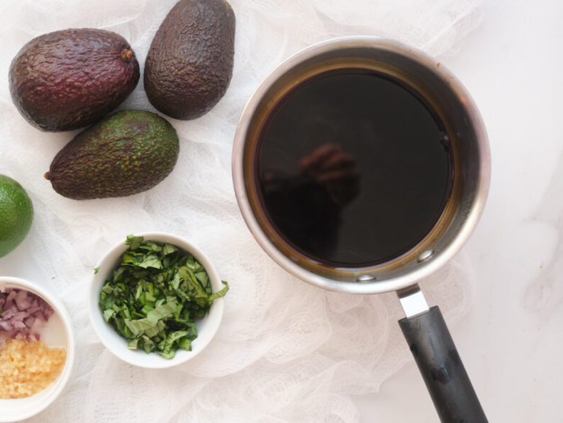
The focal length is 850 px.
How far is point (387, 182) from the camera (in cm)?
56.3
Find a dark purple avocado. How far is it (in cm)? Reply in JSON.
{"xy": [72, 78], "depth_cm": 55.6}
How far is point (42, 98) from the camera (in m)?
0.559
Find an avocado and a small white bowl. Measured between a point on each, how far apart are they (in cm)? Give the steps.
Avocado: at (115, 156), depth ≈ 56.3 cm
Small white bowl: at (119, 340), depth ≈ 58.3 cm
Offset in the image plane ≈ 12.6 cm
Depth offset = 58.3 − 56.3 = 2.0 cm
Distance = √(offset in the image plane² + depth offset²) = √(12.6² + 2.0²) = 12.8 cm
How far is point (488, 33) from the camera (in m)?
0.614
